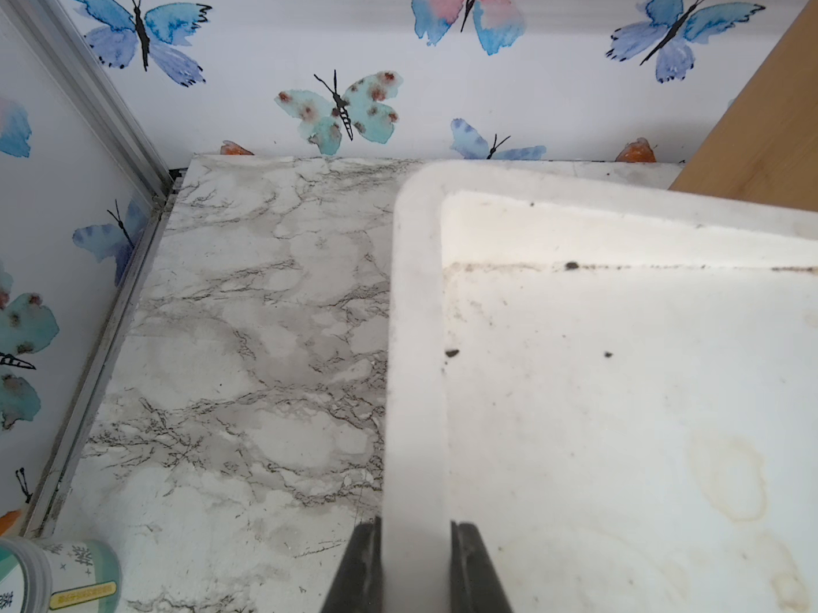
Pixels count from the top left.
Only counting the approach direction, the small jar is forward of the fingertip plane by seventy-four millimetres.
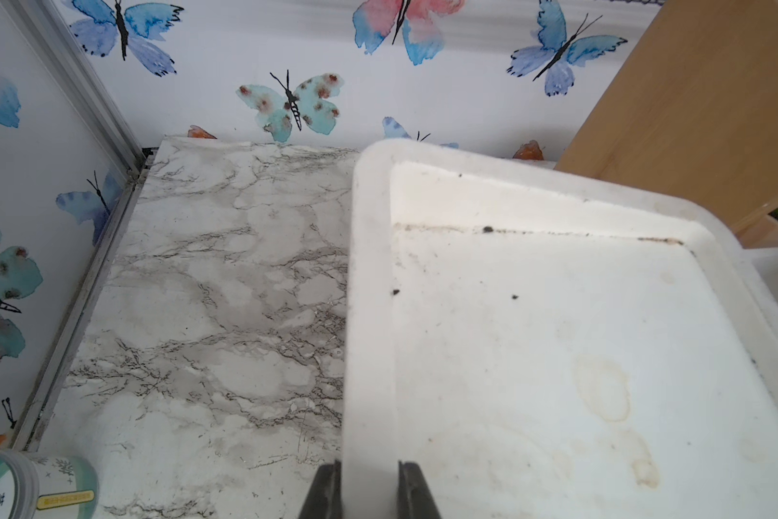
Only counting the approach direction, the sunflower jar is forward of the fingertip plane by seventy-five millimetres.
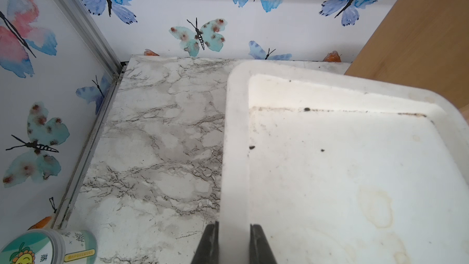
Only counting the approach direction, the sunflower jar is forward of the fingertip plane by seventy-five millimetres.
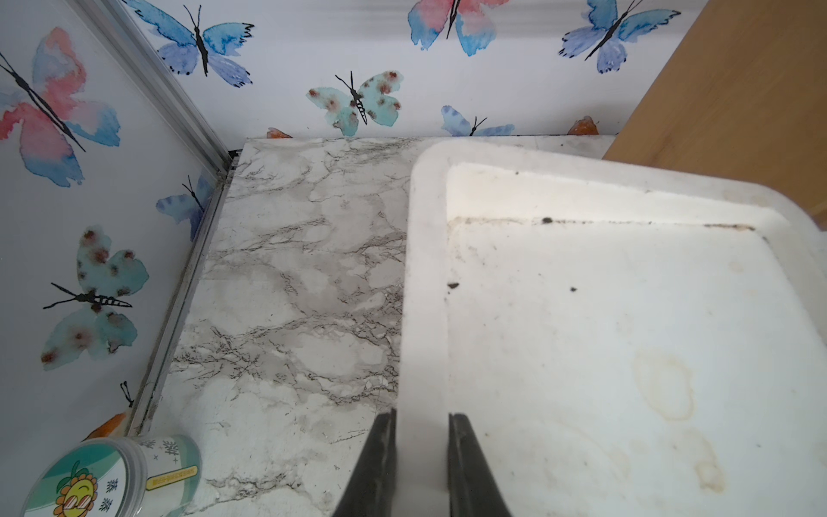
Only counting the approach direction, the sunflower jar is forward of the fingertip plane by seventy-four millimetres.
